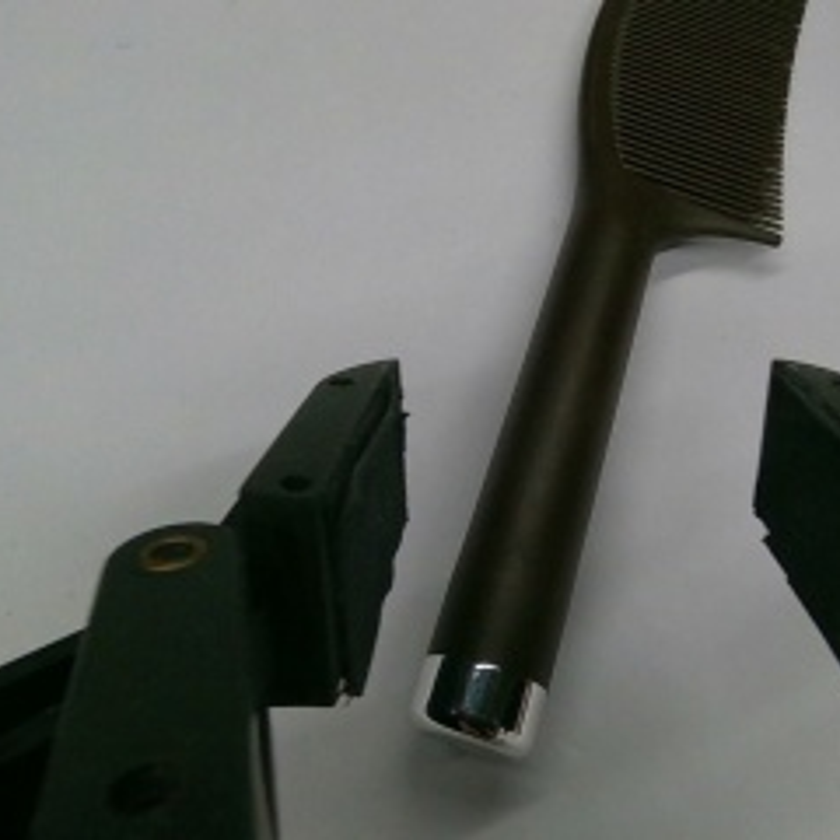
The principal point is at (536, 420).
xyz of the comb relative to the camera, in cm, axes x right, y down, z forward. (3.7, -8.6, 18.6)
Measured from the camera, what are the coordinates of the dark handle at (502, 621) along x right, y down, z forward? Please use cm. (-0.5, 2.9, 11.1)
